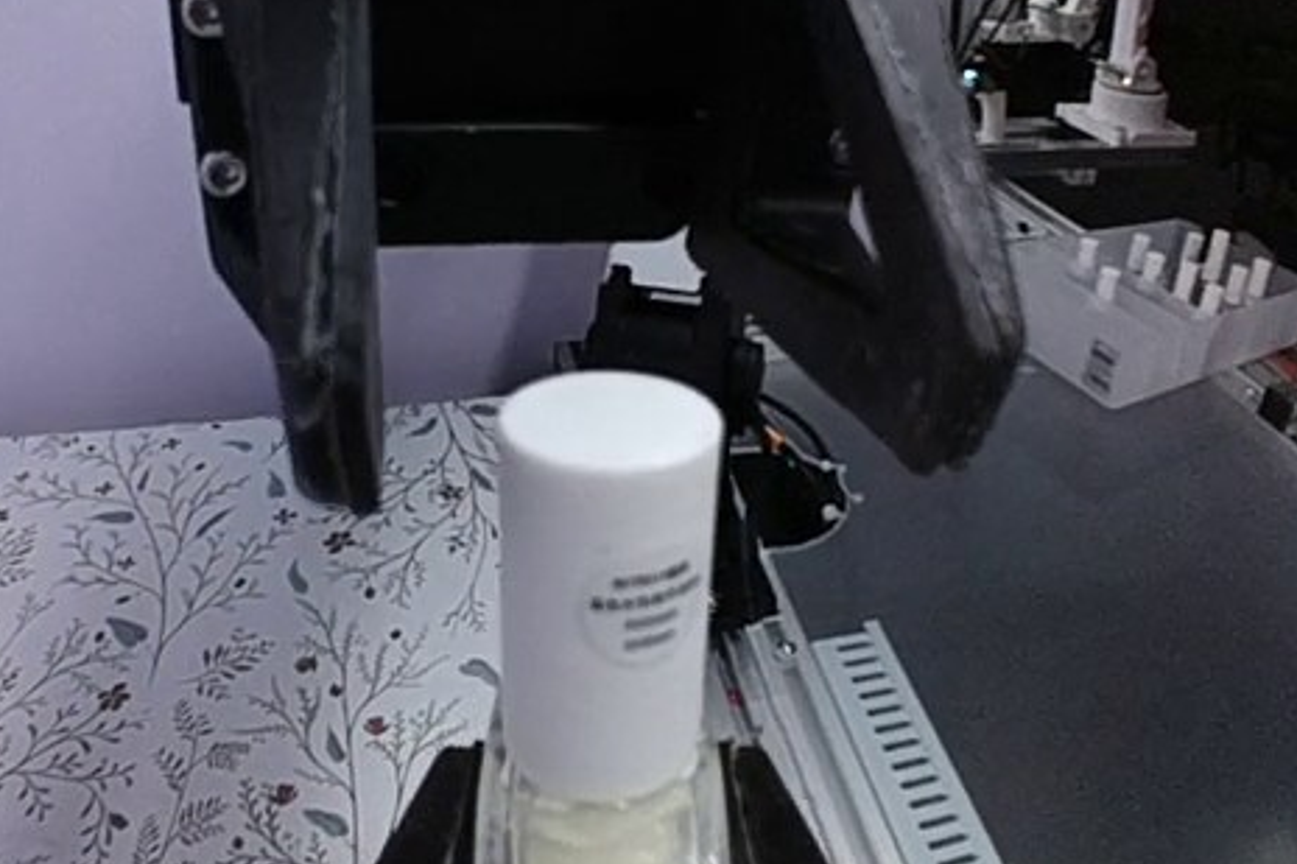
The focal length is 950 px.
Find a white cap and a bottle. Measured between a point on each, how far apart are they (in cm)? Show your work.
White cap: at (610, 457), depth ≈ 5.9 cm
Bottle: at (602, 837), depth ≈ 6.7 cm
Offset across the image ≈ 3.2 cm
Depth offset = 6.7 - 5.9 = 0.8 cm
Straight-line distance = √(offset across the image² + depth offset²) = √(3.2² + 0.8²) = 3.3 cm
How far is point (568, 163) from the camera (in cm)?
13.4
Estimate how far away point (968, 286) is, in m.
0.069
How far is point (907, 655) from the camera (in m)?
0.435
